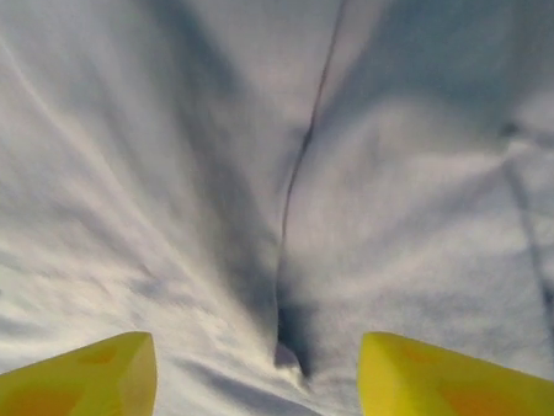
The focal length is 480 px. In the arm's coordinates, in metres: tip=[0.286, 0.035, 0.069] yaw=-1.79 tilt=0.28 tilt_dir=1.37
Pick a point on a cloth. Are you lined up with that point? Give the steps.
Cloth: at (260, 121)
Spot straight below the gripper: (311, 201)
Error right in the image ≈ -0.016 m
Error up in the image ≈ 0.024 m
Image right, in the arm's axes = (cos(yaw), sin(yaw)) = (cos(-1.79), sin(-1.79)) = (-0.217, -0.976)
Image up, in the arm's axes = (-sin(yaw), cos(yaw)) = (0.976, -0.217)
Move = error right · image right + error up · image up = -0.016 · (-0.217, -0.976) + 0.024 · (0.976, -0.217) = (0.027, 0.010) m
Goal = tip + move = (0.286, 0.035) + (0.027, 0.010) = (0.313, 0.045) m
Length of the move = √(0.027² + 0.010²) = 0.029 m
Lined up (within 0.02 m)? 0.029 ≥ 0.02, so no
